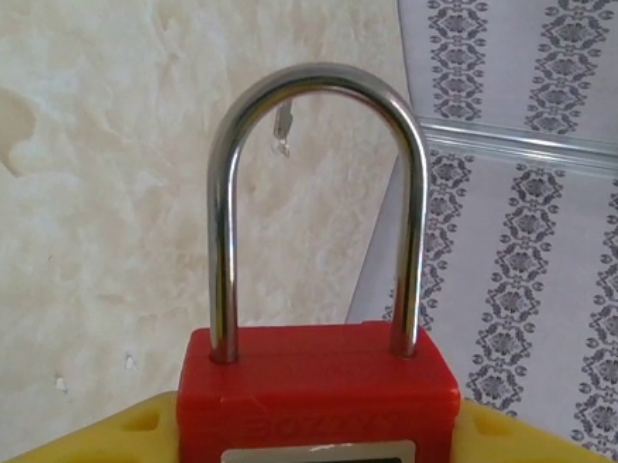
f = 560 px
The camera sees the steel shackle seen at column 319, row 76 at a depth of 8cm.
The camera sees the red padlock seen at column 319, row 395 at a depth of 8cm.
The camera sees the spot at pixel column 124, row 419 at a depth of 8cm.
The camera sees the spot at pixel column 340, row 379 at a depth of 8cm.
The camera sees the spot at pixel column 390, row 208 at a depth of 85cm.
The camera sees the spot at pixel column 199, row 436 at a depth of 8cm.
